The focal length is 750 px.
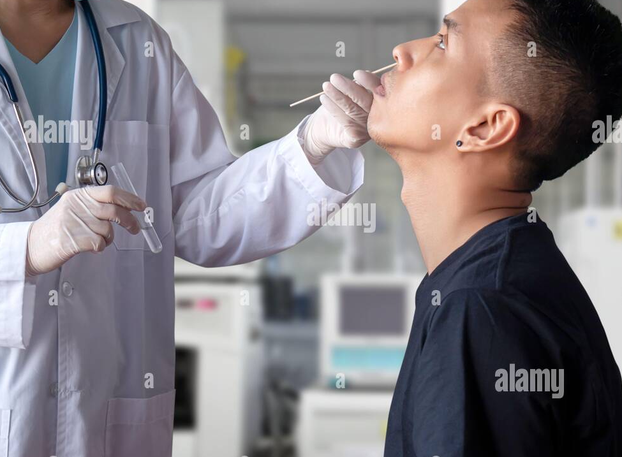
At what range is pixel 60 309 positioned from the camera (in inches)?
39.8

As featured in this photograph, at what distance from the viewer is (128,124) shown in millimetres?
1109

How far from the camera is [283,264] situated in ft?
13.7

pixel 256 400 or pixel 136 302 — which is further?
pixel 256 400

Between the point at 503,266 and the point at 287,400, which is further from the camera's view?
the point at 287,400

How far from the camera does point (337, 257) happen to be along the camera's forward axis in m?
4.01

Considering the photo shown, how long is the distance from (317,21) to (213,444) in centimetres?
226

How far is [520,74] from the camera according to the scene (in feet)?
2.94

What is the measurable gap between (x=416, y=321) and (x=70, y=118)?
57 cm

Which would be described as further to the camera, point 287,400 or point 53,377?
point 287,400

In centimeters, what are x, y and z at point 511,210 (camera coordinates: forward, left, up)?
(95, -26, 2)

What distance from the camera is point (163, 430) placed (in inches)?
44.7

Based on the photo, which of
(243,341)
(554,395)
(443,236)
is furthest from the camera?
(243,341)

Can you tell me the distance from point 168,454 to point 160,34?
2.20ft

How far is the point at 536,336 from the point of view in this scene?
2.59 feet

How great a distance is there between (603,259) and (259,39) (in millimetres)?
2129

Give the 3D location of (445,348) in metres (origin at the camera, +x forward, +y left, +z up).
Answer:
(0.80, -0.15, -0.13)

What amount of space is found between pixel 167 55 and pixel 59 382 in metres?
0.54

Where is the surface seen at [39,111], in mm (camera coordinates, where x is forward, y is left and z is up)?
(1104, 393, 169)

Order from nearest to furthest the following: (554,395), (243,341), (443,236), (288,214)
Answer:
(554,395) → (443,236) → (288,214) → (243,341)

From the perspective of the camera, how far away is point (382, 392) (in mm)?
3378

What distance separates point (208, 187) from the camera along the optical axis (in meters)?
1.22

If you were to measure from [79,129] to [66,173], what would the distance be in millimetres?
65
